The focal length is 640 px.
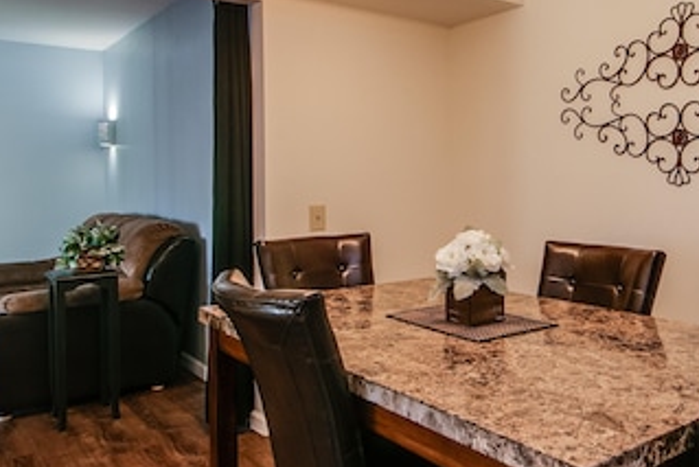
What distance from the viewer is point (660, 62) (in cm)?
250

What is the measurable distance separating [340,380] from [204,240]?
2891 mm

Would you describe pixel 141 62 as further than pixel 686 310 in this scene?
Yes

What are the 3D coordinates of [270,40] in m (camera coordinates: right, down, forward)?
(-0.35, -0.92, 3.11)

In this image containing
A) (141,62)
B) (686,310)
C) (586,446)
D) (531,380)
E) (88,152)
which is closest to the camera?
(586,446)

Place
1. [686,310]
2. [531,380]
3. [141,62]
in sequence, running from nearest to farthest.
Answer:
[531,380]
[686,310]
[141,62]

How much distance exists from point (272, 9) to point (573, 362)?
234 centimetres

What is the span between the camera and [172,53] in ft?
14.9

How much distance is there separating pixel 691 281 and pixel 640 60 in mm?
982

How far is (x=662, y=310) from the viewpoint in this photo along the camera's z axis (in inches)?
102

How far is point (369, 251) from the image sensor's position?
279 cm

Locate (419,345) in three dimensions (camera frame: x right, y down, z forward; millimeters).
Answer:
(184, 276, 1620)

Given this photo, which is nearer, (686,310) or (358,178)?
(686,310)

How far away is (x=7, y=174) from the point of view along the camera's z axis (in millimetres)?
5842

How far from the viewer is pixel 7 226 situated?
231 inches

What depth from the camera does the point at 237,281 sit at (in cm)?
172

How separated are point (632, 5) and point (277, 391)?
224 cm

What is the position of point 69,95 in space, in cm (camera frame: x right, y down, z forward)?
(-235, -122, 604)

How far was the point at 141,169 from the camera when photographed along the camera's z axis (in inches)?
206

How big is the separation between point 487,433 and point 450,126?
284cm

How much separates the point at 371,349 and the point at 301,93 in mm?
1878

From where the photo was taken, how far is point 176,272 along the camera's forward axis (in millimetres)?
4140

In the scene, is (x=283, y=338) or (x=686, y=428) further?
(x=283, y=338)
